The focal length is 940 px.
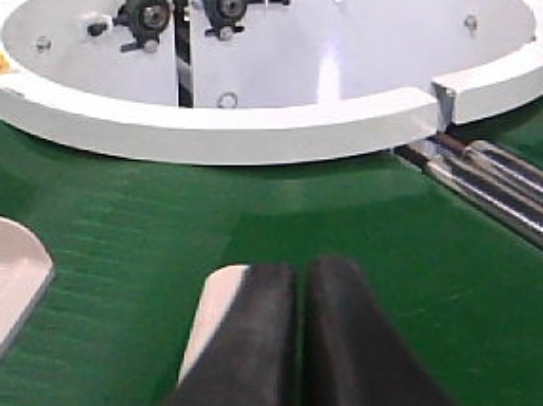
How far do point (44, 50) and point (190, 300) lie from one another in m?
0.554

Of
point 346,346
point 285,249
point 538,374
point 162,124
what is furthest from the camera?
point 162,124

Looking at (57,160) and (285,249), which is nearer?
(285,249)

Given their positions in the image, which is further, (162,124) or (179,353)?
(162,124)

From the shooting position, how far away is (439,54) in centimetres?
117.0

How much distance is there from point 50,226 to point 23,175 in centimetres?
8.5

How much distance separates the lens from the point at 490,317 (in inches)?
22.58

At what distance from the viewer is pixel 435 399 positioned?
0.091m

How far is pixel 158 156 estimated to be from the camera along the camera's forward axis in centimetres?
74.1

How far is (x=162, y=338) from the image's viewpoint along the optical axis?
55.8 cm

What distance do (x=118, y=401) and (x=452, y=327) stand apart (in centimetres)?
19.7

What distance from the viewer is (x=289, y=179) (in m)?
0.726

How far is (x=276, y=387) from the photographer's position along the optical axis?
9.2 cm

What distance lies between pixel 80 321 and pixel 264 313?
0.482 m

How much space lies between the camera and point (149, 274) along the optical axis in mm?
615

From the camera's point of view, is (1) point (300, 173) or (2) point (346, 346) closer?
(2) point (346, 346)

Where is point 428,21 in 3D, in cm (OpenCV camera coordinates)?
(19.9, -23.0, 117.5)

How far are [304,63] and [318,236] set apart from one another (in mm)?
646

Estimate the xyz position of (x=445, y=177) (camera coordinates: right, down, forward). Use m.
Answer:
(0.136, -0.020, 0.737)

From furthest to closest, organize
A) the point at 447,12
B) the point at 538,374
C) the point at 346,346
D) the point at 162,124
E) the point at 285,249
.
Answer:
the point at 447,12 → the point at 162,124 → the point at 285,249 → the point at 538,374 → the point at 346,346

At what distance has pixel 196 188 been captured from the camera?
71.3 cm

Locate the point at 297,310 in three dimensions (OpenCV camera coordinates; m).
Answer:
(0.003, 0.013, 0.114)

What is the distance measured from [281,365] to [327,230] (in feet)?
1.857
